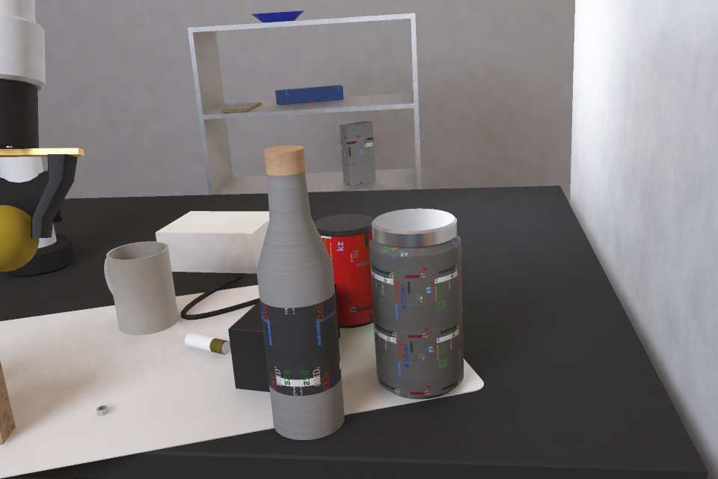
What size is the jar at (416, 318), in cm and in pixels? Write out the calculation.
True size ≈ 16.4 cm
Endpoints: (414, 209), (418, 398)
Size in the image = √((418 - 414)² + (398 - 209)²) = 189 px
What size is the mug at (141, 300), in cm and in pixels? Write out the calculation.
True size ≈ 10.9 cm
Endpoints: (133, 243), (147, 334)
Size in the image = √((147 - 133)² + (334 - 243)²) = 92 px
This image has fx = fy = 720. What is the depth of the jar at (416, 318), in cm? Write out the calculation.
Depth = focal length × true size / size in the image = 720 × 16.4 / 189 = 62.5 cm
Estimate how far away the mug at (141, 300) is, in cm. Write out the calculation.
Depth = focal length × true size / size in the image = 720 × 10.9 / 92 = 85.3 cm
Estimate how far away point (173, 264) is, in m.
0.99
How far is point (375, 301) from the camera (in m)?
0.62
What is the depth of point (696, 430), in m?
0.60
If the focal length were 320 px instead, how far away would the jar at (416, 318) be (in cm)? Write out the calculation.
Depth = focal length × true size / size in the image = 320 × 16.4 / 189 = 27.8 cm
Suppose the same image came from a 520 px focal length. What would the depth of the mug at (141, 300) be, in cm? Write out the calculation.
Depth = focal length × true size / size in the image = 520 × 10.9 / 92 = 61.6 cm
